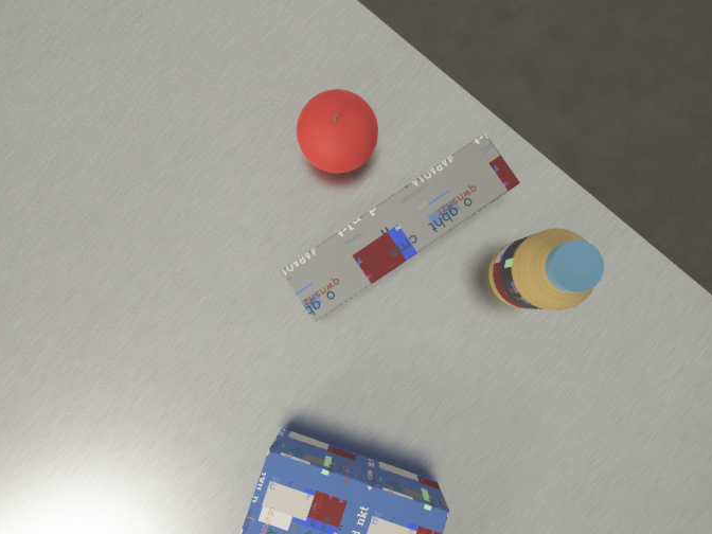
The box at pixel (399, 227) and the bottle at pixel (546, 270) differ in depth, and the closer of them is the bottle.
The point at (355, 205) and the point at (530, 252) differ in depth, and the closer of them is the point at (530, 252).
The distance from the camera to the point at (447, 483) is 45.5 centimeters.
